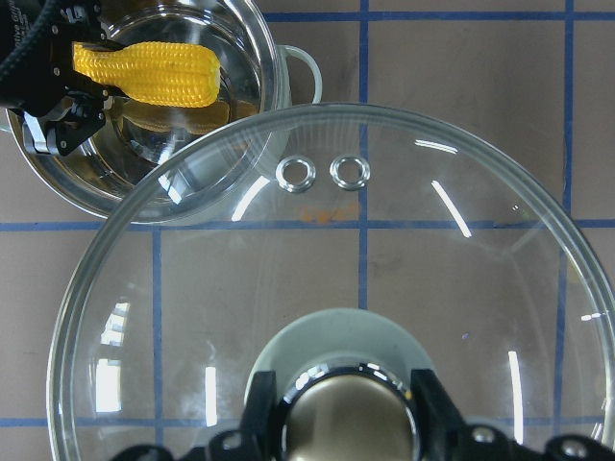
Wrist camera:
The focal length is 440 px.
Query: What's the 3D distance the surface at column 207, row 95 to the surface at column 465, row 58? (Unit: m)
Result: Somewhere around 0.301 metres.
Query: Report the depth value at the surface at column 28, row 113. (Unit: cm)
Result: It's 32.0 centimetres away.
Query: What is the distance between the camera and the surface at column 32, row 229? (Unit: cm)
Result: The surface at column 32, row 229 sits about 52.0 centimetres away.
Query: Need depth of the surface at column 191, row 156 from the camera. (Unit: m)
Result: Roughly 0.210 metres.
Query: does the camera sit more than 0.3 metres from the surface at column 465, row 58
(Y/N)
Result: Y
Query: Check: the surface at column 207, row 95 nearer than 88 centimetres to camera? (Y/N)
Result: Y
